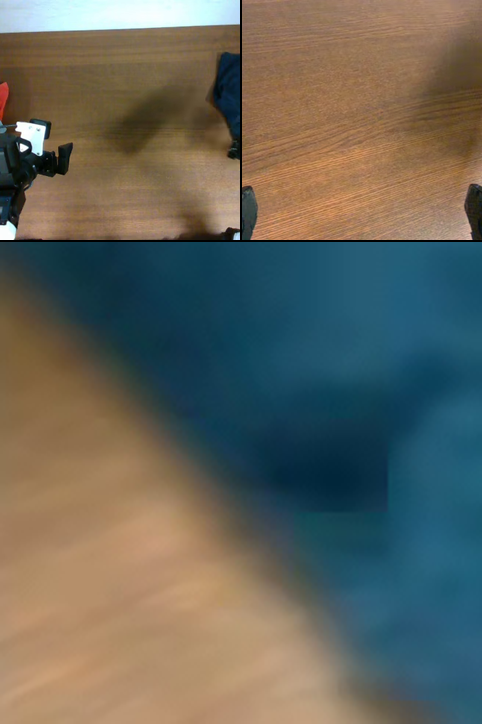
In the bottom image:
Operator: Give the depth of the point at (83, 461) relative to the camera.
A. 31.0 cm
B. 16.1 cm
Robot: B
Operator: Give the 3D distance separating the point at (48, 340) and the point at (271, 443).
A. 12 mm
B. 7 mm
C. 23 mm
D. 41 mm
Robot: D
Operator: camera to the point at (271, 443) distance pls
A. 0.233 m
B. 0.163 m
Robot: B
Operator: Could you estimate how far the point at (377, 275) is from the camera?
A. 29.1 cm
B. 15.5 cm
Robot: B
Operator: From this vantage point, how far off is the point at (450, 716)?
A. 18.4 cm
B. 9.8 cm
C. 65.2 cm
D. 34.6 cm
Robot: A
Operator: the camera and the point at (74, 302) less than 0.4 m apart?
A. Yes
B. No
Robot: A
